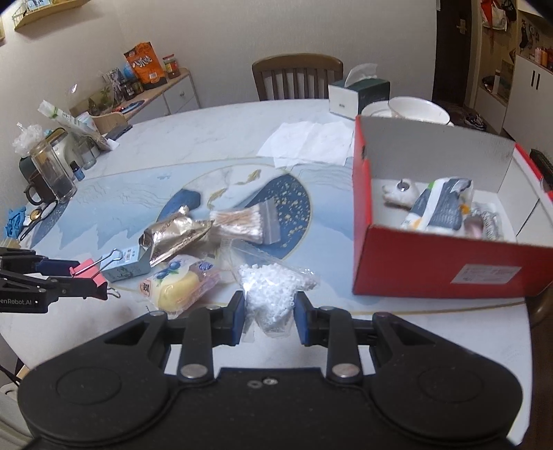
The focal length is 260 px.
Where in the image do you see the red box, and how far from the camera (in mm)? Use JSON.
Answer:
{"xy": [442, 266], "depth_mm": 192}

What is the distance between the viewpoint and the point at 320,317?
0.334 feet

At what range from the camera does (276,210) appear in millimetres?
348

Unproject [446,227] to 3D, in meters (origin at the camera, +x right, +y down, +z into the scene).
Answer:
(0.189, -0.010, 0.232)

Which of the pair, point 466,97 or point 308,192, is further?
point 466,97

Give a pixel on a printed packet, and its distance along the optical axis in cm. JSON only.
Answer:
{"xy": [439, 207], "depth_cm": 24.9}

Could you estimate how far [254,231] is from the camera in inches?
12.46

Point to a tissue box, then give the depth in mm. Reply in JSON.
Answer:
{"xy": [359, 95], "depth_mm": 463}

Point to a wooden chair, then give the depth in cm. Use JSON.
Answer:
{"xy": [297, 74], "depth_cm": 109.3}

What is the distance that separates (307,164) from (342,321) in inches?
14.80

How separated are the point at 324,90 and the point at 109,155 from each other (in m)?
0.997

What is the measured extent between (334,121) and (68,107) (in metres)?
1.029

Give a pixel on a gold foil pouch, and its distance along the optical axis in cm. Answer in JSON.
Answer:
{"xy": [176, 235], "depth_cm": 30.2}

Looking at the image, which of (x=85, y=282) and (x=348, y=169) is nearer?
(x=85, y=282)

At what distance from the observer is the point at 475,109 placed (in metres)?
1.944

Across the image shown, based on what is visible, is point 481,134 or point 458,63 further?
point 458,63

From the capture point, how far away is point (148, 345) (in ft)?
0.215

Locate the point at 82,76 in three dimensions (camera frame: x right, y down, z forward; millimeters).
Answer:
(-854, -722, 747)

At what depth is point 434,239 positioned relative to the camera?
6.63 inches

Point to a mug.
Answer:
[38,188]

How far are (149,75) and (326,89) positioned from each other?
34.66 inches

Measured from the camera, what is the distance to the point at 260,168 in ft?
1.445

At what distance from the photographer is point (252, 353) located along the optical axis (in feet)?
0.784
